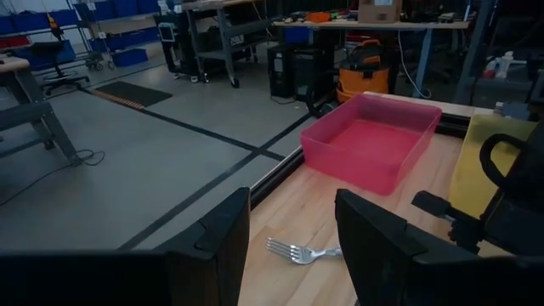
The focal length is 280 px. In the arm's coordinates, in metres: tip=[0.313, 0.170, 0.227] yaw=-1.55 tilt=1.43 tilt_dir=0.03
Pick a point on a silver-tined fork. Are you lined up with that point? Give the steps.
Silver-tined fork: pixel (296, 252)
Where the gripper would land, going straight down: below the picture
Offset right in the picture ~ 0.005 m
Offset up in the picture ~ 0.178 m
Picture right, in the arm's axes = (cos(yaw), sin(yaw)) = (cos(-1.55), sin(-1.55)) = (0.021, -1.000)
Picture up, in the arm's axes = (-sin(yaw), cos(yaw)) = (1.000, 0.021)
Move = offset right * picture right + offset up * picture up = 0.005 * (0.021, -1.000) + 0.178 * (1.000, 0.021) = (0.178, -0.001) m
New position = tip + move = (0.313, 0.170) + (0.178, -0.001) = (0.491, 0.169) m
Length of the move = sqrt(0.178**2 + (-0.001)**2) = 0.178 m
Lined up (within 0.02 m)? 0.178 >= 0.02, so no
